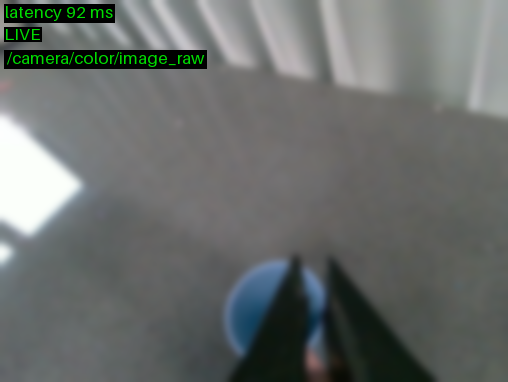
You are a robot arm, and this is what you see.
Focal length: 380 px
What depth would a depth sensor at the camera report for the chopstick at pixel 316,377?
0.080 metres.

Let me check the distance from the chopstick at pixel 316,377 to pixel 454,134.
I'd say 0.448 metres.

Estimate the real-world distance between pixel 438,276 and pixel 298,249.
0.148 metres

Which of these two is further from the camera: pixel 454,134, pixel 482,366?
Pixel 454,134 is farther.

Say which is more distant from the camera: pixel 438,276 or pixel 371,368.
The more distant is pixel 438,276.

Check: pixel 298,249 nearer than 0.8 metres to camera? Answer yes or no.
yes

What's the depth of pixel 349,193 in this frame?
Around 0.454 metres.

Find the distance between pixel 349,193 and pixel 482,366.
About 0.220 metres apart.

